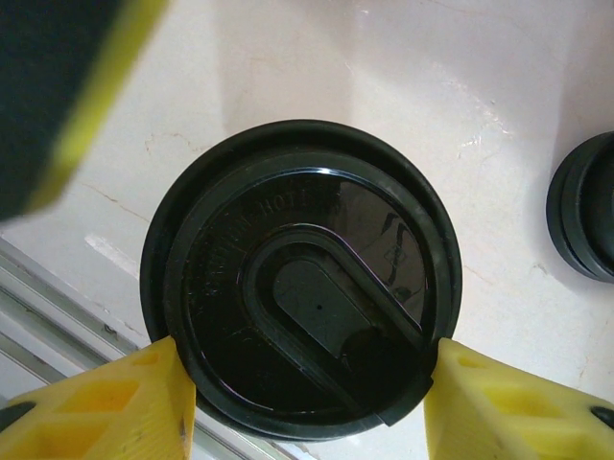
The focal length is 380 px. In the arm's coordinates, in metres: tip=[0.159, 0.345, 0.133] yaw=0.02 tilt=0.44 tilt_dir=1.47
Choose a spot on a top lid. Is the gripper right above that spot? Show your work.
Top lid: at (301, 264)
Going straight down, the gripper lands at: (310, 364)
Error right in the image ≈ -0.001 m
Error up in the image ≈ 0.026 m
Image right, in the arm's axes = (cos(yaw), sin(yaw)) = (cos(0.02), sin(0.02)) = (1.000, 0.020)
Image up, in the arm's axes = (-sin(yaw), cos(yaw)) = (-0.020, 1.000)
Move = error right × image right + error up × image up = -0.001 × (1.000, 0.020) + 0.026 × (-0.020, 1.000) = (-0.002, 0.026) m
Target = tip + move = (0.159, 0.345) + (-0.002, 0.026) = (0.157, 0.371) m
Distance to move = √((-0.002)² + 0.026²) = 0.026 m
Lined up (within 0.02 m)? 0.026 ≥ 0.02, so no
